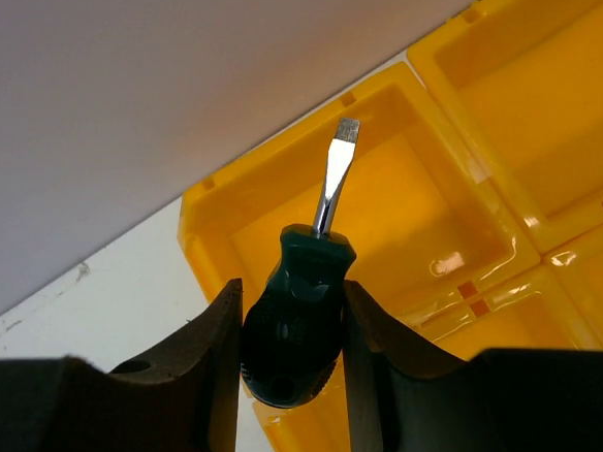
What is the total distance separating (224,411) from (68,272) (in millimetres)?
293

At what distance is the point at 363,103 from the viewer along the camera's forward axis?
0.708 ft

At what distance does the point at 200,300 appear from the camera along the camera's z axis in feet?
0.99

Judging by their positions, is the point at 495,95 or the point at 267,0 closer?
the point at 267,0

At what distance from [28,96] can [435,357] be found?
182mm

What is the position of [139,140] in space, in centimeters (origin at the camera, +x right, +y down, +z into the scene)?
(-9.1, -4.8, 22.7)

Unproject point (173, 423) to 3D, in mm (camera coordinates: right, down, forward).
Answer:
(-19, 30, 61)

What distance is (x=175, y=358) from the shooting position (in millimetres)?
78

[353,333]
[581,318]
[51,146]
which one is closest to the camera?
[353,333]

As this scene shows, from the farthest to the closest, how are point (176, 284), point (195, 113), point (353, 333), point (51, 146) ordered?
point (176, 284) → point (195, 113) → point (51, 146) → point (353, 333)

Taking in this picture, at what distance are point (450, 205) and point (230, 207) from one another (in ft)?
0.46

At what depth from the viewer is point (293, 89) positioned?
0.25 m

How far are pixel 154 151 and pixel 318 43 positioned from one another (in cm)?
11.4

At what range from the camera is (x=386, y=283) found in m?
0.27

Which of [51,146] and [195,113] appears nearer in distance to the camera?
[51,146]

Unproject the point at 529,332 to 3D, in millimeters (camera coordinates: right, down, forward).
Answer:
(135, 64, 240)

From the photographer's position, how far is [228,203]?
0.25 meters

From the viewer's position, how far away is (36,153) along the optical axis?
197mm

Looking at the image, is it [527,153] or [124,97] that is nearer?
[124,97]

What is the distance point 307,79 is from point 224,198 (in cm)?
8.9

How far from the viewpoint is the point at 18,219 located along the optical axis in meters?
0.24

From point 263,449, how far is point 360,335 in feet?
0.73

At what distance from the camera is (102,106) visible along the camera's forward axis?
19.1cm
